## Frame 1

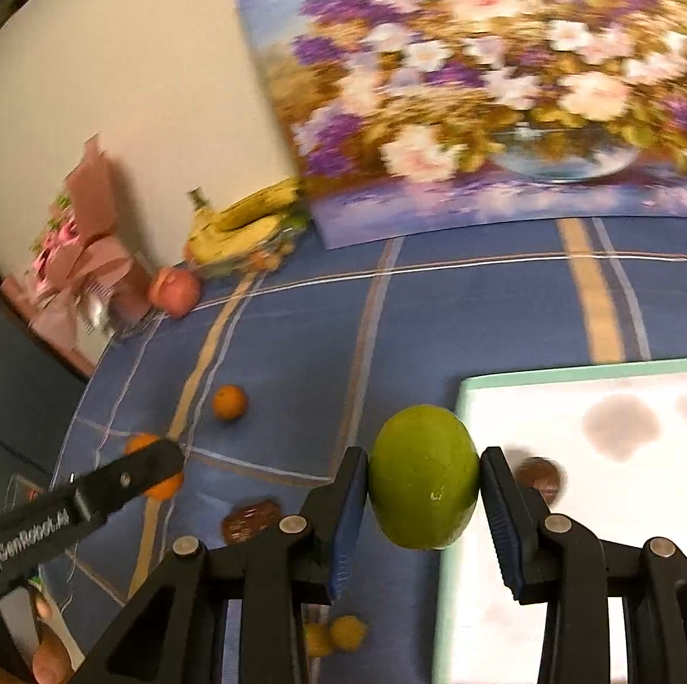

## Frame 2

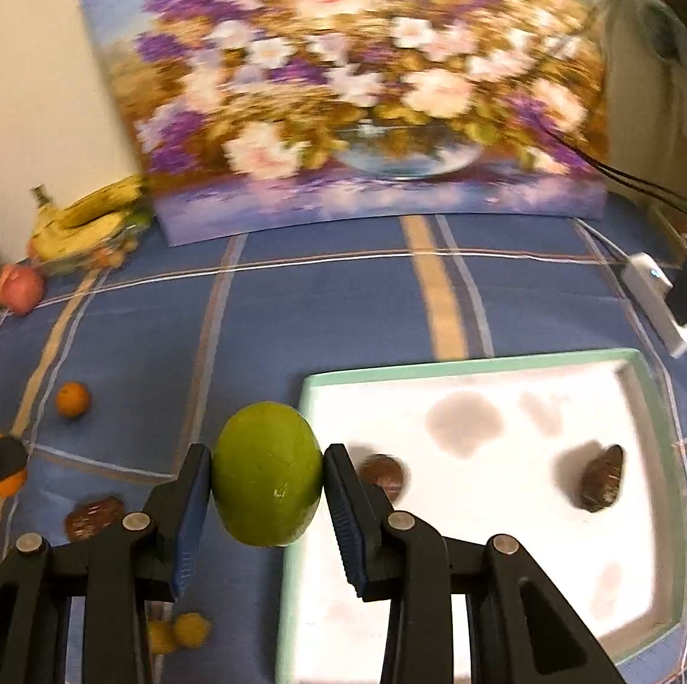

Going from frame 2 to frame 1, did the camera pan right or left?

Left

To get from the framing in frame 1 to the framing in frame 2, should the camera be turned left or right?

Right

